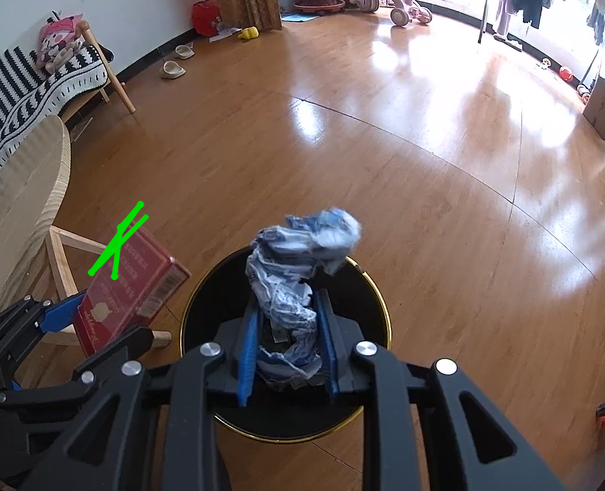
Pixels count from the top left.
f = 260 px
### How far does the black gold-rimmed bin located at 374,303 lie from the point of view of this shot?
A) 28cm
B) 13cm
A)

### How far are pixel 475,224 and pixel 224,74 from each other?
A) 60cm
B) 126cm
B)

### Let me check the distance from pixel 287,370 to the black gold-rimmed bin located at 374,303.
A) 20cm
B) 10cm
A)

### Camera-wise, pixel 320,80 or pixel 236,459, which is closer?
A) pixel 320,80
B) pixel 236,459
B)

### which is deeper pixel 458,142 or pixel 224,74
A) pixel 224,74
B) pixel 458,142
A)

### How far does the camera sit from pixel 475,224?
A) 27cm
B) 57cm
B)

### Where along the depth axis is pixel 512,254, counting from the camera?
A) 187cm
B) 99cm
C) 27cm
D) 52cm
D)

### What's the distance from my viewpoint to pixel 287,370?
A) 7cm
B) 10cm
B)

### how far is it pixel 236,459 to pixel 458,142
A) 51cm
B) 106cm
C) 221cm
B)

